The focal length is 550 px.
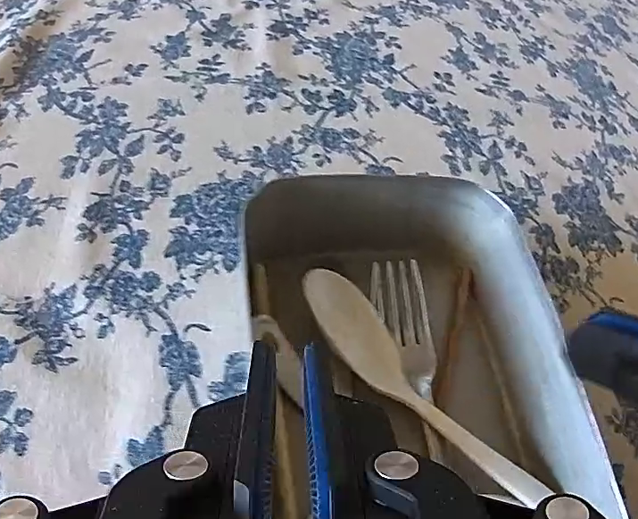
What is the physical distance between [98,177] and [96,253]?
55mm

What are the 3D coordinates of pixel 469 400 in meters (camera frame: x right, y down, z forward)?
(0.069, 0.065, 0.238)

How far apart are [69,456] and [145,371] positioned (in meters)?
0.05

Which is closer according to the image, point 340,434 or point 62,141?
point 340,434

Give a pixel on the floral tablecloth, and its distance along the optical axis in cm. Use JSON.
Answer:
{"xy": [24, 240], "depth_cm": 25.5}

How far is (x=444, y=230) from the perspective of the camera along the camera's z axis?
10.53 inches

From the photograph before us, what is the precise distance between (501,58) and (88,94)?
1.123 ft

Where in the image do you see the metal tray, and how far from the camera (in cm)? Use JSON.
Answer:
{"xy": [515, 240], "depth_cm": 23.4}

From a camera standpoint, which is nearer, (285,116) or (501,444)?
(501,444)

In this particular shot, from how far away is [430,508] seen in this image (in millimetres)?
73

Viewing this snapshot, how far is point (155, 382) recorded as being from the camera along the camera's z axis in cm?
22.2

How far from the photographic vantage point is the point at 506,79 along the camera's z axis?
0.42 m

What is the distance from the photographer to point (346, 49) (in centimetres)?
40.9

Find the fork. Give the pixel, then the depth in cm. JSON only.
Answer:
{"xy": [403, 319], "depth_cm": 25.0}

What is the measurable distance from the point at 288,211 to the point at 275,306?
1.77 inches

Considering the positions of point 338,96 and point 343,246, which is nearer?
point 343,246

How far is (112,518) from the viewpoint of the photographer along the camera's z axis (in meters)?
0.07

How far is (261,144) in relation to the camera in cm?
32.4

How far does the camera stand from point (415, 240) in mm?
273

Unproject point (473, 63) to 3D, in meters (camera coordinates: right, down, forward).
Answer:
(0.131, -0.162, 0.427)
